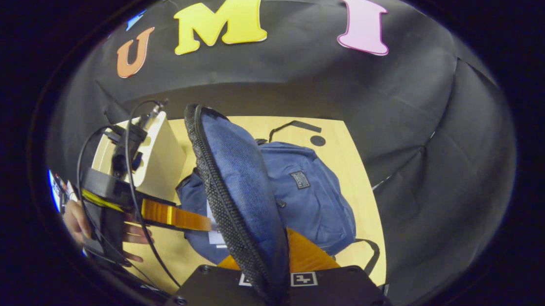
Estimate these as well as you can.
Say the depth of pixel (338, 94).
Around 54.6 centimeters.
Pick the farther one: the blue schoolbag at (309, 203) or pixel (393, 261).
Pixel (393, 261) is the more distant one.
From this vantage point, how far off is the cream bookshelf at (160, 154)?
I'd estimate 36.2 centimeters.
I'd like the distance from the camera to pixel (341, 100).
The depth is 56.8 centimeters.
